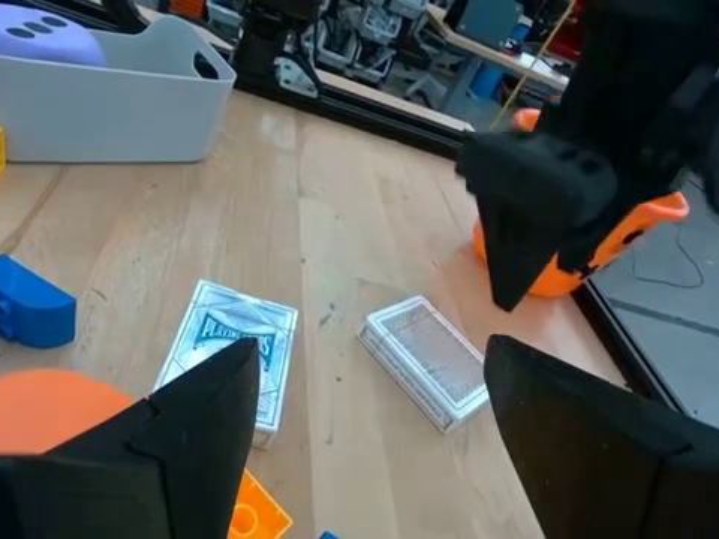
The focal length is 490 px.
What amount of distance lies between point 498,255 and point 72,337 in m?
0.232

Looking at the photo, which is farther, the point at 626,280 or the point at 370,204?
the point at 626,280

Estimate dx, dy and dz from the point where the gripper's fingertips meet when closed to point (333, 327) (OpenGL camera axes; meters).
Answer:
(-0.021, -0.022, -0.233)

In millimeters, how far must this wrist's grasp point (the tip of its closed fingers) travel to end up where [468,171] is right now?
122

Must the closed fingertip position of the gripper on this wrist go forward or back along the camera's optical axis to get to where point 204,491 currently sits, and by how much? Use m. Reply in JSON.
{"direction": "back", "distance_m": 0.039}

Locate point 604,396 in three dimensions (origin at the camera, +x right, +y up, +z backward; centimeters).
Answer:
(3.7, -1.9, -7.6)

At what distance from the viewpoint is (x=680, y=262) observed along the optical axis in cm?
326.4

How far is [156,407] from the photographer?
0.068 metres

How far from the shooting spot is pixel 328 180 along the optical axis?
19.84 inches

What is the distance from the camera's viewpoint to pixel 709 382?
2.293 metres

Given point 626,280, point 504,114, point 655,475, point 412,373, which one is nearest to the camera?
point 655,475

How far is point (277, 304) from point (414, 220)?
24.1 centimetres

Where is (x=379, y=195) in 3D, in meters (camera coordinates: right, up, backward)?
(0.021, 0.080, -0.523)

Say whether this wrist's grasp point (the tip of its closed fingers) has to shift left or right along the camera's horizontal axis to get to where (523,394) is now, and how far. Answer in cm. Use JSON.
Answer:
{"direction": "right", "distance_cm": 2.7}

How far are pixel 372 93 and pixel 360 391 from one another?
0.543m

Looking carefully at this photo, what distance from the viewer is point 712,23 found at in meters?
0.196

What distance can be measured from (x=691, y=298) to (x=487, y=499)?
10.419 feet

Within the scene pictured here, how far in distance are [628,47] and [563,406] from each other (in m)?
0.191

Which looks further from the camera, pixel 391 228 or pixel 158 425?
pixel 391 228

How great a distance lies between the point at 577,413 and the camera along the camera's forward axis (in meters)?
0.074

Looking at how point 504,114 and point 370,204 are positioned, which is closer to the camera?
point 370,204

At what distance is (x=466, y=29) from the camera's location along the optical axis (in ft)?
6.736

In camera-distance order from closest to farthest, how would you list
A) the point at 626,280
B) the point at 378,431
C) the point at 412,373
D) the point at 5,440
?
the point at 5,440, the point at 378,431, the point at 412,373, the point at 626,280

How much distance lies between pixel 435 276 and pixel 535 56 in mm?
2141

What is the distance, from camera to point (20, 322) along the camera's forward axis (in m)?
0.226

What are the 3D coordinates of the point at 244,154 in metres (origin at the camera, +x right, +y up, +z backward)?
(-0.114, 0.114, -0.474)

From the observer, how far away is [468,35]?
6.794ft
